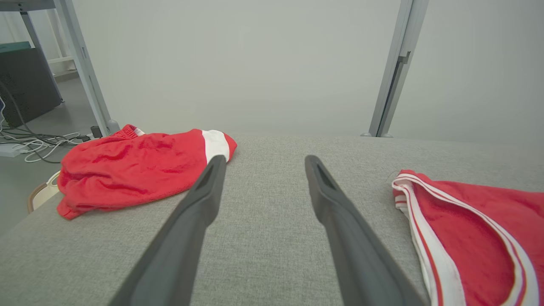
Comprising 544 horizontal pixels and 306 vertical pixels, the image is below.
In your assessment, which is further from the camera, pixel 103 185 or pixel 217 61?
pixel 217 61

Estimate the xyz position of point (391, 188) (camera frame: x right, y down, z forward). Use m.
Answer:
(0.156, 0.052, 0.270)

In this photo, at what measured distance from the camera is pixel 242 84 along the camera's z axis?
0.69m

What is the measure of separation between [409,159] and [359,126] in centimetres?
39.8

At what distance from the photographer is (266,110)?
2.370 feet

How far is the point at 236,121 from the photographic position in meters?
0.76

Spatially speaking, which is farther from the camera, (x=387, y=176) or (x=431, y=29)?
(x=431, y=29)

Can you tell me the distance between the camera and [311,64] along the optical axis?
63.0 centimetres

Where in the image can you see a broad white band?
(216,145)

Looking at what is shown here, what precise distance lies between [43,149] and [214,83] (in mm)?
1134

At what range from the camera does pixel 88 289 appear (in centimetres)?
17.3

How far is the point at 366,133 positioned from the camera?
0.72 metres

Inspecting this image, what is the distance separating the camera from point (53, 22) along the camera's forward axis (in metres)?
2.23

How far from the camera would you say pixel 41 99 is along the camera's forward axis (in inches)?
55.77

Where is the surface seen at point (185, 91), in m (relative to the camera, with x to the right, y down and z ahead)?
(-0.302, -0.199, 0.719)

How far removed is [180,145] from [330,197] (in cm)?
27.5

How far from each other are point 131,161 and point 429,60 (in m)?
0.77

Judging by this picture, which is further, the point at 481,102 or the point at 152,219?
the point at 481,102
